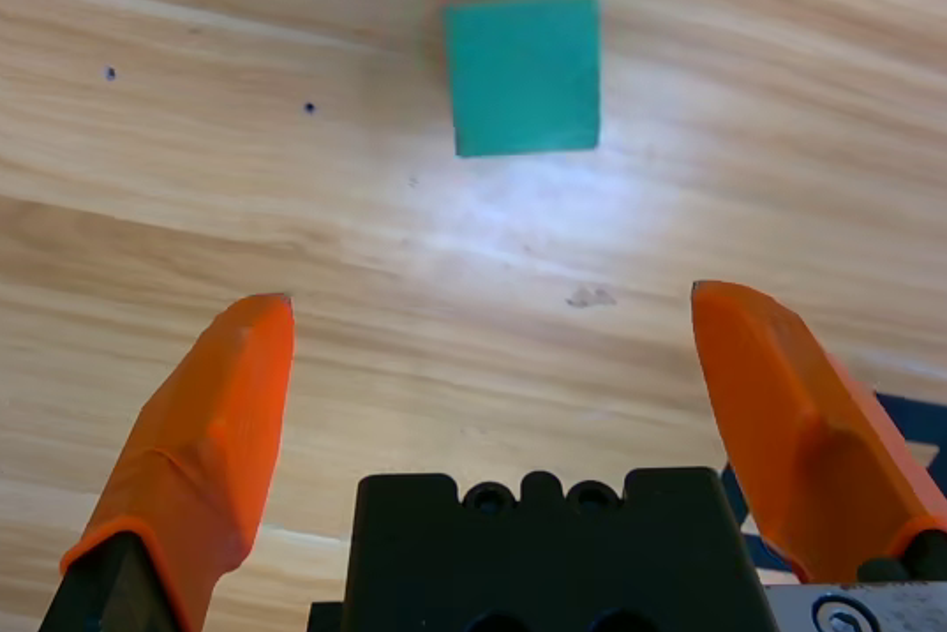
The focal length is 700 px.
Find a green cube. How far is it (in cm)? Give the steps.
Pixel: (521, 55)
Edges: (449, 80), (599, 70)
Size in the image = √((599 − 449)² + (80 − 70)²) = 150 px
Physical size ≈ 4.0 cm
Depth = focal length × physical size / size in the image = 700 × 4.0 / 150 = 18.7 cm
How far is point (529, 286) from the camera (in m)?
0.259
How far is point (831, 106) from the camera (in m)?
0.226
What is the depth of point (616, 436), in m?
0.287
